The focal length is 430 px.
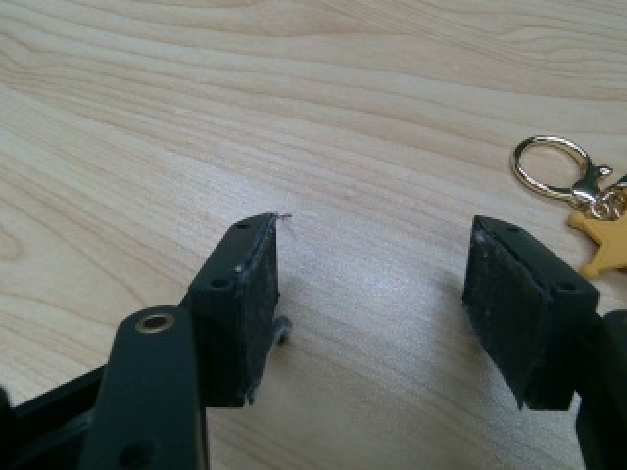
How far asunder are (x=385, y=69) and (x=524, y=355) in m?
0.114

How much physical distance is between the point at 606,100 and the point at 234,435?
0.508 feet

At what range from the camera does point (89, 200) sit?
0.128 m

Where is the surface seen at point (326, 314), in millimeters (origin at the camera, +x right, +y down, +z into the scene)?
(3, 20, 107)

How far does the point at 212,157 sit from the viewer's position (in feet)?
0.438

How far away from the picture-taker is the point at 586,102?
0.139 metres

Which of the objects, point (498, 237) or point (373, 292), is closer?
point (498, 237)

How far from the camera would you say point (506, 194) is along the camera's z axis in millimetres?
122

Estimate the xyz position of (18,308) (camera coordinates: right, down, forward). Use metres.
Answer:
(-0.075, 0.019, 0.112)

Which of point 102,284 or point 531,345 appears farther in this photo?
point 102,284

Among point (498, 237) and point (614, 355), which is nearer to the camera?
point (614, 355)

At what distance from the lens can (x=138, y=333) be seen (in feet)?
0.208

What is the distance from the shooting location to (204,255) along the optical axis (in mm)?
117

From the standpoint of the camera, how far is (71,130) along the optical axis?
0.142m

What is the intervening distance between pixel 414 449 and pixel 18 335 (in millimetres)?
99

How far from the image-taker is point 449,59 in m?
0.152

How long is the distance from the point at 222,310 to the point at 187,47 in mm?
127

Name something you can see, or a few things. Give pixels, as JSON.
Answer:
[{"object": "gold ring", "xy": [551, 165]}]
